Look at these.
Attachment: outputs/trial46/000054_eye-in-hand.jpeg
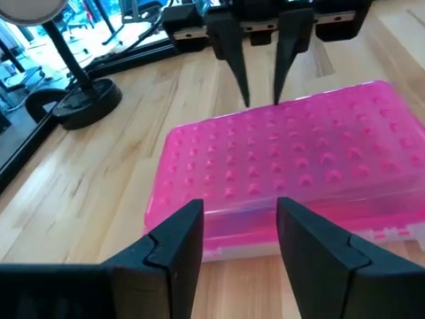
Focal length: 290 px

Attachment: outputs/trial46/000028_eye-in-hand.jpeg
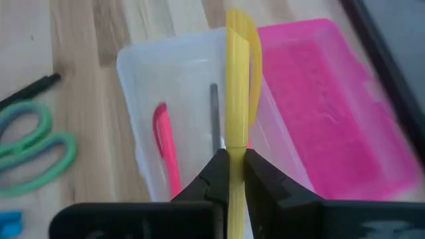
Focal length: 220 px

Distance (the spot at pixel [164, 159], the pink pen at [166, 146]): 0.014 meters
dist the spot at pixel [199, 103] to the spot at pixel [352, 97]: 0.194 meters
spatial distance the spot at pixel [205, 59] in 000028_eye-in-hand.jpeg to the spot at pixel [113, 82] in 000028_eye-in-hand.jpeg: 0.103 meters
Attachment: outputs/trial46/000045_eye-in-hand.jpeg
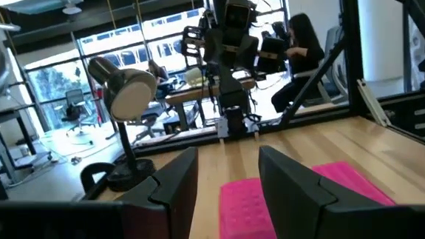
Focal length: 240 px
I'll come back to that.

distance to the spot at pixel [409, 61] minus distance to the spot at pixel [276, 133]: 1.622 meters
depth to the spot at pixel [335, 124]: 0.701 meters
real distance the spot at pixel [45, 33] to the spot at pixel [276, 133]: 5.276 meters
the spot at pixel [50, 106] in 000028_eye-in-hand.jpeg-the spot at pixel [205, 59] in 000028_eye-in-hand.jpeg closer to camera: the spot at pixel [50, 106] in 000028_eye-in-hand.jpeg
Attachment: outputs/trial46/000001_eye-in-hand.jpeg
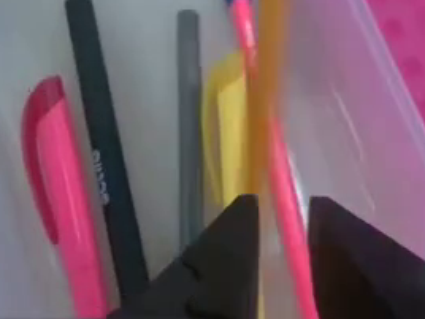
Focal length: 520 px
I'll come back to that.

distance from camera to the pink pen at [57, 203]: 0.161 meters
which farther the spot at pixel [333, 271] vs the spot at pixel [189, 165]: the spot at pixel [189, 165]
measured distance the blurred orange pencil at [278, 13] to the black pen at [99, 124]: 0.076 meters
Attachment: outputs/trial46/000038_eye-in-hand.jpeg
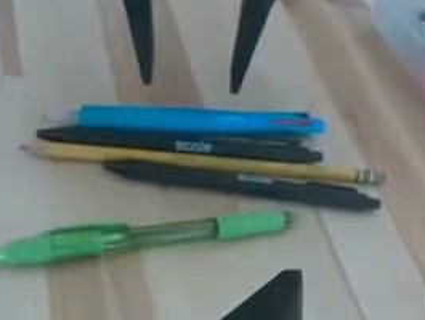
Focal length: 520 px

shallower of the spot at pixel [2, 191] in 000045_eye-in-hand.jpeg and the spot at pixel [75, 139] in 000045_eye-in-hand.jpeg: the spot at pixel [2, 191] in 000045_eye-in-hand.jpeg
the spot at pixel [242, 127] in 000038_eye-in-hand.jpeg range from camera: 0.292 meters
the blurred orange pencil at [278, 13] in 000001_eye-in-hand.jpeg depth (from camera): 0.185 meters
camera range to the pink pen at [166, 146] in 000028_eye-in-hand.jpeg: 0.203 meters
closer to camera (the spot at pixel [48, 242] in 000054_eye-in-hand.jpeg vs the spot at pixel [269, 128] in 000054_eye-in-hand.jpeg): the spot at pixel [269, 128] in 000054_eye-in-hand.jpeg
